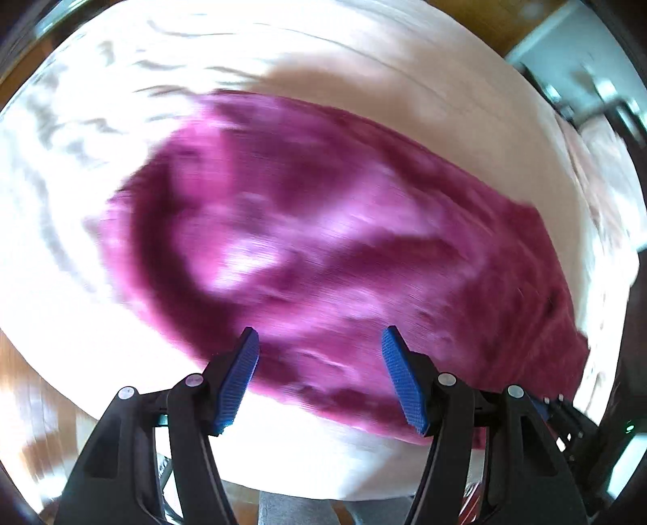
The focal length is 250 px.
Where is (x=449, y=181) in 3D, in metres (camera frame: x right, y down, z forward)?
(0.121, -0.080, 0.204)

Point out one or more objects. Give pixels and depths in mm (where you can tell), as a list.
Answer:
- pants [323, 225]: 170 mm
- bedcover [282, 53]

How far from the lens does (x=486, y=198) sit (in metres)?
0.215

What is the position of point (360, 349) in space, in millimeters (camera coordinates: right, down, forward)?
(28, 60, 169)

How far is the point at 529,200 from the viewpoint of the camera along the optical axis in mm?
274

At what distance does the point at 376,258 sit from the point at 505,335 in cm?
18.3

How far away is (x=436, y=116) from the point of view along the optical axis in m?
0.249

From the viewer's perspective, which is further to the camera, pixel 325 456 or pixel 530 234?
pixel 530 234

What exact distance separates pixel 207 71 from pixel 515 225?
0.406 metres

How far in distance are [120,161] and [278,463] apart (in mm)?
327

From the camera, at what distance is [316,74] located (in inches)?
8.97

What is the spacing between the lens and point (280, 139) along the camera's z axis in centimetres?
16.2

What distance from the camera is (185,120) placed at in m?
0.184

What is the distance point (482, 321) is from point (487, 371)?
0.057 metres

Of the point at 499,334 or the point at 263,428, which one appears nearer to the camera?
the point at 263,428

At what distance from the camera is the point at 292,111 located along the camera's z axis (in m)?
0.163

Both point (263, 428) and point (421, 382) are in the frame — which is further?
point (263, 428)

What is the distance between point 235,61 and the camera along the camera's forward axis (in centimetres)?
21.0
